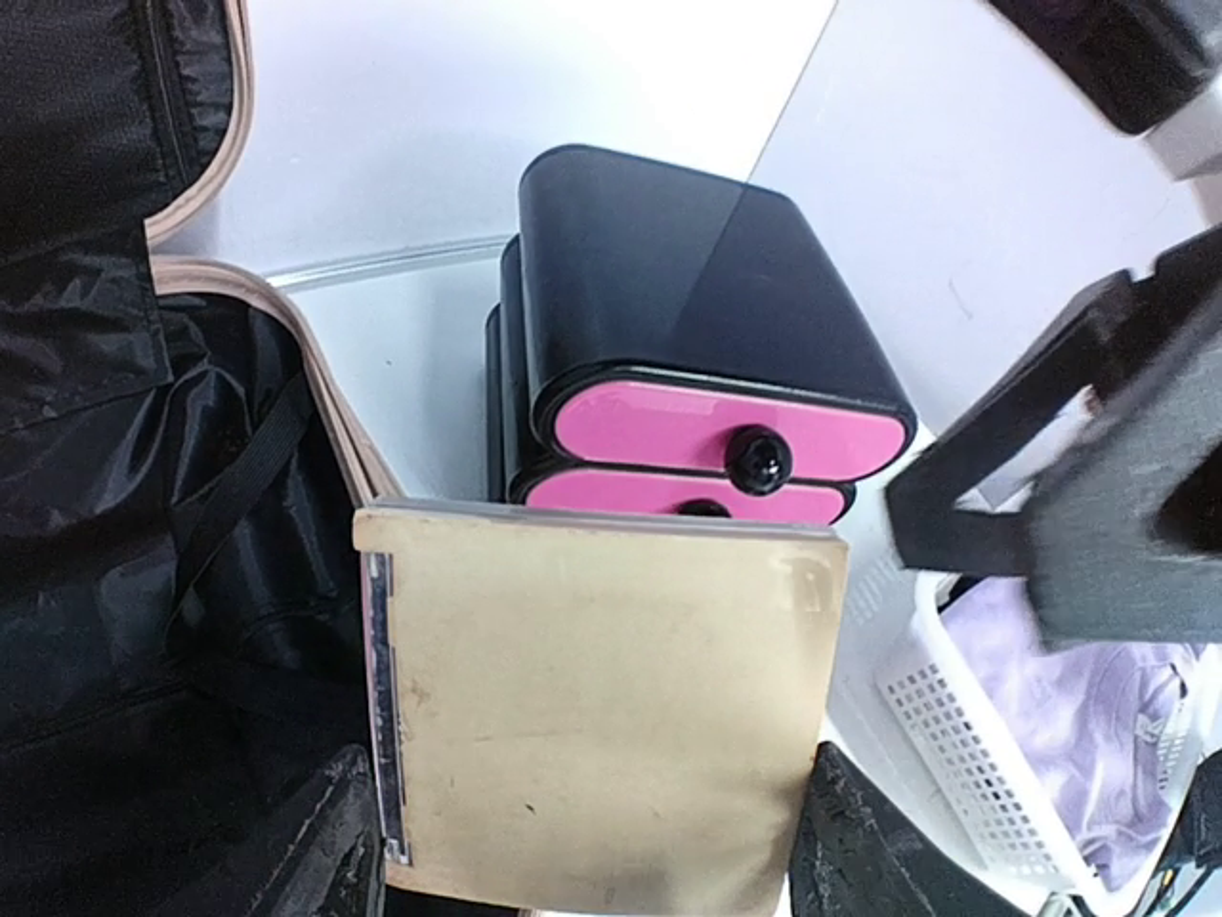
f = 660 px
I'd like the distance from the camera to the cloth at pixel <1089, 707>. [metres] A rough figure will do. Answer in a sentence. From the viewpoint of this photo, the cloth at pixel <1089, 707> is 0.34 m away.
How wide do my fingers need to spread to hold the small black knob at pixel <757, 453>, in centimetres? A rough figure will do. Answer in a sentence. Side to side, the width of the small black knob at pixel <757, 453> is about 3 cm.
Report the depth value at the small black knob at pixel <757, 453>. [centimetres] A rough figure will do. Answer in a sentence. In camera coordinates, the small black knob at pixel <757, 453> has a depth of 27 cm.
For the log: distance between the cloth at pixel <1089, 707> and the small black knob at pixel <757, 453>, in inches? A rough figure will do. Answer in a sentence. A straight line from the cloth at pixel <1089, 707> to the small black knob at pixel <757, 453> would be 13 in long.
